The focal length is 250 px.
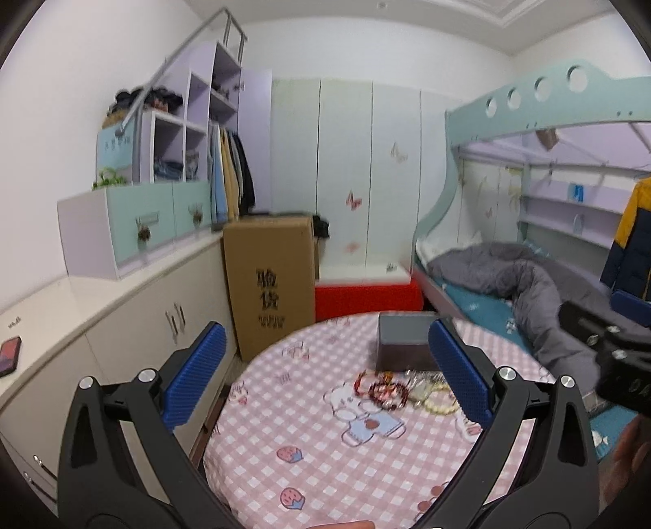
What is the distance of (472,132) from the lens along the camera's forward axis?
1.35 m

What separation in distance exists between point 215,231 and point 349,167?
3.462 ft

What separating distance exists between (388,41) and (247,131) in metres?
1.41

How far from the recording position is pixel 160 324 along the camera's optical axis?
65.7 cm

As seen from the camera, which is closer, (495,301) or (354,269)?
(495,301)

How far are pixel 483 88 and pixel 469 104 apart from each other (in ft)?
2.44

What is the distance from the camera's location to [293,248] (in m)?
1.19

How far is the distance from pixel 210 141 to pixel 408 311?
1.69m

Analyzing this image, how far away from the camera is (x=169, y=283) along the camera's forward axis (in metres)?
0.74

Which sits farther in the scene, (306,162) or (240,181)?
(306,162)

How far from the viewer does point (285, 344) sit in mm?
472

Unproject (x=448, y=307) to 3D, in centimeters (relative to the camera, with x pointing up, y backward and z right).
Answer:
(-32.1, -130.9, 69.6)

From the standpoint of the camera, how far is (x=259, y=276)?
1226 mm

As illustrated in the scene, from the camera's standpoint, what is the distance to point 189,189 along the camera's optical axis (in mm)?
1023

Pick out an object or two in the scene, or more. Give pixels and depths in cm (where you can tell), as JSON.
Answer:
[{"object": "phone", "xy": [9, 356]}, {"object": "round table", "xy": [326, 456], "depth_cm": 23.2}]

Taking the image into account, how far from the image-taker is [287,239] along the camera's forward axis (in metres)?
1.18

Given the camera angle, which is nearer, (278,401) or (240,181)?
(278,401)

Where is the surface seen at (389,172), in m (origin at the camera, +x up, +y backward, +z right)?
(0.594, -1.799, 0.466)
